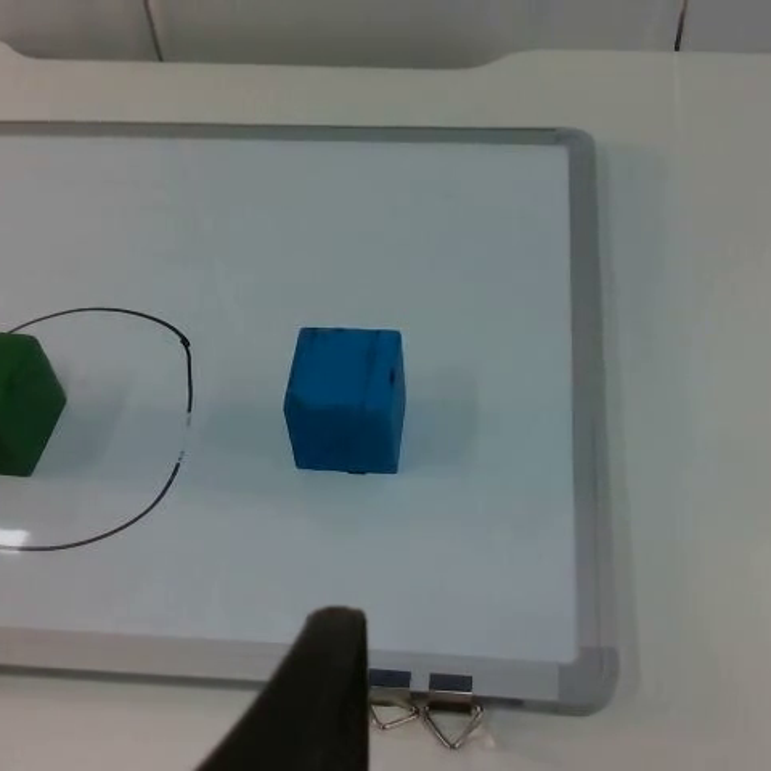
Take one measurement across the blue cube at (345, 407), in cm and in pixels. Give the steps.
Actual span ~ 6.8 cm
Edge pixels: (345, 328), (345, 471)
Span in pixels = 471 - 328 = 143 px
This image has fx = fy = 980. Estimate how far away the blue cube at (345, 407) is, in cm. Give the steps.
Distance = focal length * actual span / span in pixels = 980 * 6.8 / 143 = 46.6 cm
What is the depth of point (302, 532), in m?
0.450
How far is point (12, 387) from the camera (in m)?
0.451
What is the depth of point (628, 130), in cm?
64.7
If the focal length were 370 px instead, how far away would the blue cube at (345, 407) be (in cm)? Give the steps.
Distance = focal length * actual span / span in pixels = 370 * 6.8 / 143 = 17.6 cm
